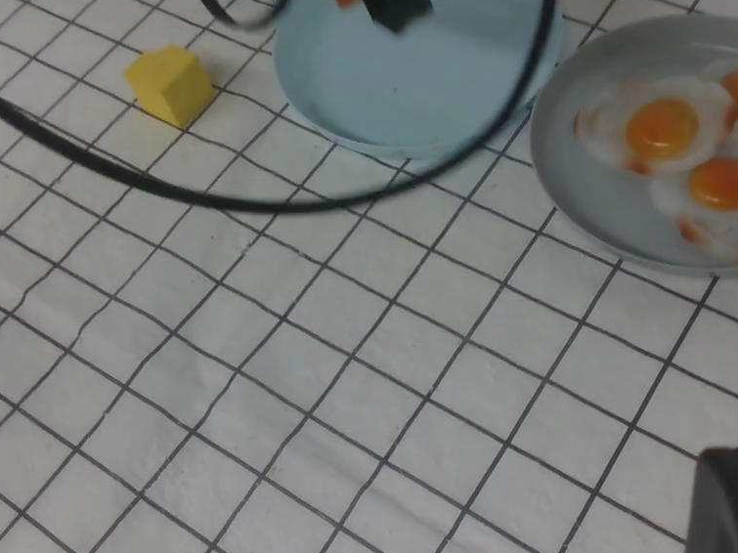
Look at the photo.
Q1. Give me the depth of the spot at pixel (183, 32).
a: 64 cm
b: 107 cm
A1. a

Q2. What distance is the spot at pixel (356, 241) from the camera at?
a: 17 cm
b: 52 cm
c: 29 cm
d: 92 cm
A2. b

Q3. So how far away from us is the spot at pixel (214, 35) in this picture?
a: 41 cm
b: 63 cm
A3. b

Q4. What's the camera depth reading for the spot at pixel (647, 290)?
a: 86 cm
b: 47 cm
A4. b

